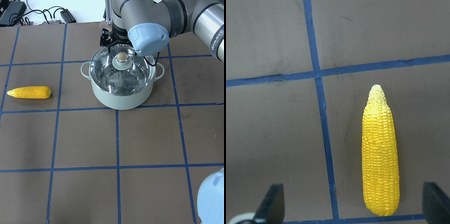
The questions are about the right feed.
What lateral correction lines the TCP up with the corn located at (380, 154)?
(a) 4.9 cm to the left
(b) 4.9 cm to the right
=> b
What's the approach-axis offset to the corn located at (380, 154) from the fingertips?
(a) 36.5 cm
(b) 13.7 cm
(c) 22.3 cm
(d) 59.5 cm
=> b
